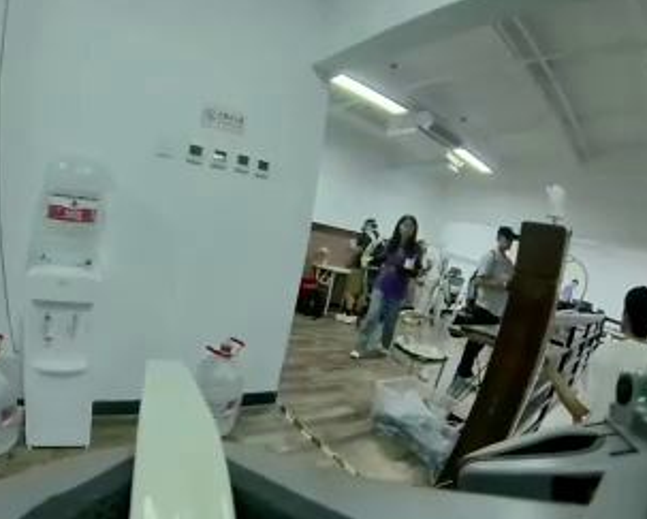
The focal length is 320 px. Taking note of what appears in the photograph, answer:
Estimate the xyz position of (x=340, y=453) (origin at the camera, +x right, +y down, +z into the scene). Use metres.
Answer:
(0.163, 1.064, 1.706)

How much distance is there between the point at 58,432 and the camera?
91.3cm

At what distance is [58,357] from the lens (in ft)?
3.009

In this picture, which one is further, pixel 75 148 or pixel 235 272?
pixel 235 272

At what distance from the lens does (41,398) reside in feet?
2.811

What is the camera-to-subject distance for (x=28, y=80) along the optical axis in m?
0.870

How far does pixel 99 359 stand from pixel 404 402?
1.901 meters

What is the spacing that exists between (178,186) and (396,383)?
6.589 ft

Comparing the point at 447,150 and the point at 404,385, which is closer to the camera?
the point at 404,385

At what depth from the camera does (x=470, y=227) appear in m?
6.262

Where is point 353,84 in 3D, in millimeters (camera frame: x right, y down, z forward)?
(440, -1956, 3678)

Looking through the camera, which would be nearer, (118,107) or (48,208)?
(48,208)

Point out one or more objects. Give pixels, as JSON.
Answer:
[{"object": "handle", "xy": [176, 415]}]

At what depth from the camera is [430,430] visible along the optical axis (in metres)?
1.981

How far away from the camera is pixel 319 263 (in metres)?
5.262

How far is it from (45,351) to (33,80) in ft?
3.835

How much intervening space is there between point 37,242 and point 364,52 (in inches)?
71.76

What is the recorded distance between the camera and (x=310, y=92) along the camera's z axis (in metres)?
1.882
